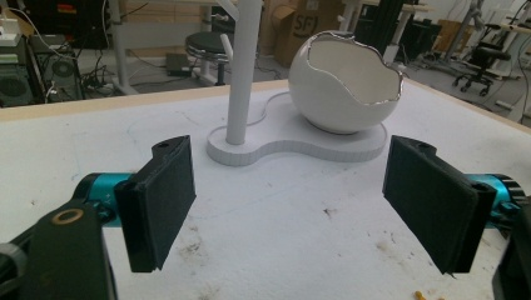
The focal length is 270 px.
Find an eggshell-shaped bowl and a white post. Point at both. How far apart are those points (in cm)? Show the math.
Eggshell-shaped bowl: pixel (336, 103), depth ≈ 29.0 cm
White post: pixel (246, 63), depth ≈ 24.1 cm
Gap across the image ≈ 9.6 cm
Depth gap = 29.0 - 24.1 = 4.9 cm
Total distance = sqrt(gap across the image^2 + depth gap^2) = sqrt(9.6^2 + 4.9^2) = 10.8 cm
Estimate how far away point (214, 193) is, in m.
0.238
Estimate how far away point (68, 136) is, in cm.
27.2
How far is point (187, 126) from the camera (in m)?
0.321
